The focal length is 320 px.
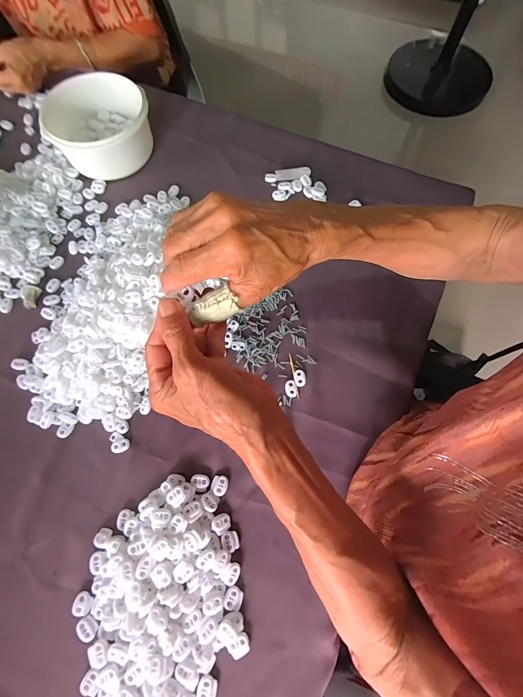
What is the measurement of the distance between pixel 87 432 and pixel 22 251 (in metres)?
0.292

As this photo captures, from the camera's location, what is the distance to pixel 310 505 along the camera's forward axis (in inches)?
9.10

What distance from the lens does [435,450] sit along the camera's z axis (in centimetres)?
28.3

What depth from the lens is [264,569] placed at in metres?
0.359

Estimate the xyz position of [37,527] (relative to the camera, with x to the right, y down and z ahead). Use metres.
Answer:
(-0.261, 0.208, 0.370)

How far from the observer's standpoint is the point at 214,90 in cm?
194.5

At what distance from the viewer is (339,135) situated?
2130mm

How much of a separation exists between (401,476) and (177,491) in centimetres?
24.2

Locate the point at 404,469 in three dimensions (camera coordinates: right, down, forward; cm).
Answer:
(13.7, 11.6, 30.5)

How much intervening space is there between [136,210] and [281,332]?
30.2 cm

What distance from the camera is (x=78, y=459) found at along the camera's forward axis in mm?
394

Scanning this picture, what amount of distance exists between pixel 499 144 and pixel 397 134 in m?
0.870

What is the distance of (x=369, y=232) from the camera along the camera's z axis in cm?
25.2

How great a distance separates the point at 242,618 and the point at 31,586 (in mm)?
234

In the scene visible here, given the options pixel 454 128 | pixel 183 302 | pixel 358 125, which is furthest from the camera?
pixel 358 125

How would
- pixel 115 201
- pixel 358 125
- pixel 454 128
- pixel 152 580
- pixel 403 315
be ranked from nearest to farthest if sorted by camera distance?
pixel 152 580, pixel 403 315, pixel 115 201, pixel 454 128, pixel 358 125

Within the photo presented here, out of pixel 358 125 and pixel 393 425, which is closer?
pixel 393 425

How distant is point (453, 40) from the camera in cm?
126.6

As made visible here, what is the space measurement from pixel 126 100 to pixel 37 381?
1.566ft

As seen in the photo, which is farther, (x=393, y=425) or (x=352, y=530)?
(x=393, y=425)

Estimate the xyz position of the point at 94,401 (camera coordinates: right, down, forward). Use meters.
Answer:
(-0.207, 0.066, 0.398)

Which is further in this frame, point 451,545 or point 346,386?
point 346,386

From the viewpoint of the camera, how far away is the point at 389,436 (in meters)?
0.382
